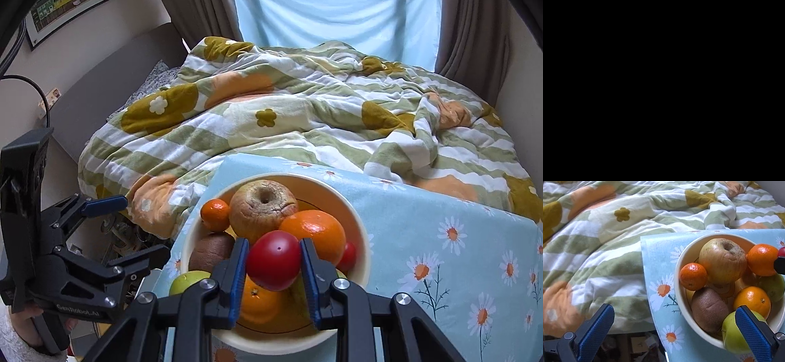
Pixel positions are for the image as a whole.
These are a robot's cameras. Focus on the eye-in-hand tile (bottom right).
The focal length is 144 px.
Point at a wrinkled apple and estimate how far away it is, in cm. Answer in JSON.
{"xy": [723, 260], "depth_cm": 17.8}
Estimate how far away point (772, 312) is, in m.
0.20
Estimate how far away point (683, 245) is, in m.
0.28
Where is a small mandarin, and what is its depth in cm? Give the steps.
Position in the image: (693, 276)
Edge pixels: (679, 280), (707, 273)
Span in the image = √((707 - 679)² + (280 - 273)²) = 29 px
Actual span ≈ 3.8 cm
Depth = focal length × actual span / span in the image = 144 × 3.8 / 29 = 18.9 cm
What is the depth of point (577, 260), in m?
0.44
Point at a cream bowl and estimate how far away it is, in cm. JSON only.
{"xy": [679, 266], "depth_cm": 20.4}
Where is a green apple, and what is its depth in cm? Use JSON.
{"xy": [734, 334], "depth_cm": 12.1}
